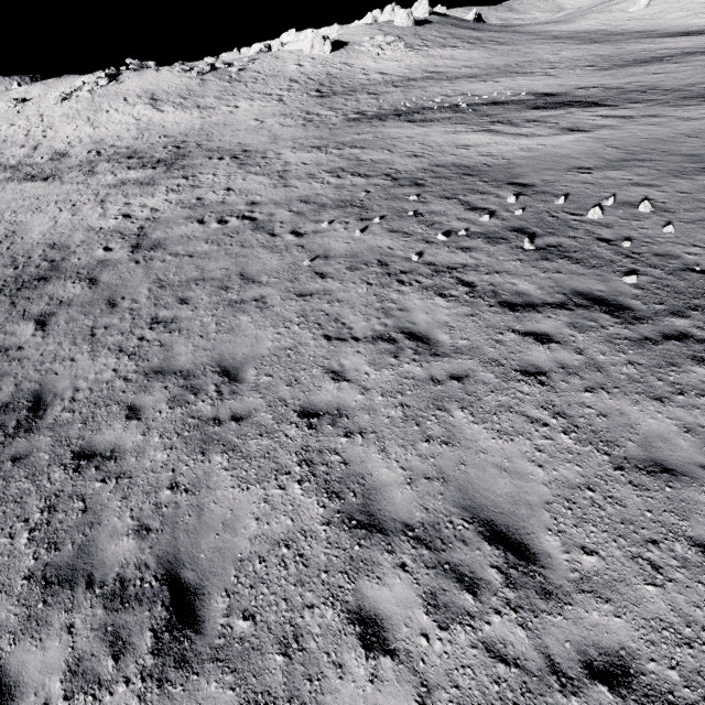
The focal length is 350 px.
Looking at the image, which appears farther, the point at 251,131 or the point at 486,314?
the point at 251,131

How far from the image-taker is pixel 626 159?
1404cm

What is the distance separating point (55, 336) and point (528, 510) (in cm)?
1176

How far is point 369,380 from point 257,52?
6385 cm

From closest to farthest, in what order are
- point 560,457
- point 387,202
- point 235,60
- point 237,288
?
point 560,457
point 237,288
point 387,202
point 235,60

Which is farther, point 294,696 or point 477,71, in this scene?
point 477,71

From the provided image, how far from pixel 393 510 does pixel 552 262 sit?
25.1 ft

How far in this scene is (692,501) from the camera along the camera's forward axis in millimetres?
4441

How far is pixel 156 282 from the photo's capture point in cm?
1122

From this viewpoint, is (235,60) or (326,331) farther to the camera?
(235,60)

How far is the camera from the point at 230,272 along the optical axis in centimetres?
1105

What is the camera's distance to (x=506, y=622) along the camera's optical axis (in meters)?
3.81

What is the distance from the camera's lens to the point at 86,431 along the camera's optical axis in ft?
22.3

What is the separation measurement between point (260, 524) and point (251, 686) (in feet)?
5.52

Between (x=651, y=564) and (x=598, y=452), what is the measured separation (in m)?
1.46

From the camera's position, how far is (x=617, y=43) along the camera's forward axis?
4175 cm

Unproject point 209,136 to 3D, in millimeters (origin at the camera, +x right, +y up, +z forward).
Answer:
(-11894, 18048, 29391)

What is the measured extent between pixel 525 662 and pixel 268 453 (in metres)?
4.16

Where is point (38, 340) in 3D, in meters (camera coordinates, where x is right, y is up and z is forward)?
(-8.50, 0.31, 9.52)

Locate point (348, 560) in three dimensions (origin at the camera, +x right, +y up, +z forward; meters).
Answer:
(-0.05, -2.64, 4.48)

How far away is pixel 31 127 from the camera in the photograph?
37781 millimetres

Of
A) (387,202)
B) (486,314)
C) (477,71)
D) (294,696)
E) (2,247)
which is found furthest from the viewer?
(477,71)

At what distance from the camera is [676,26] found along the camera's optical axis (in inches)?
2114
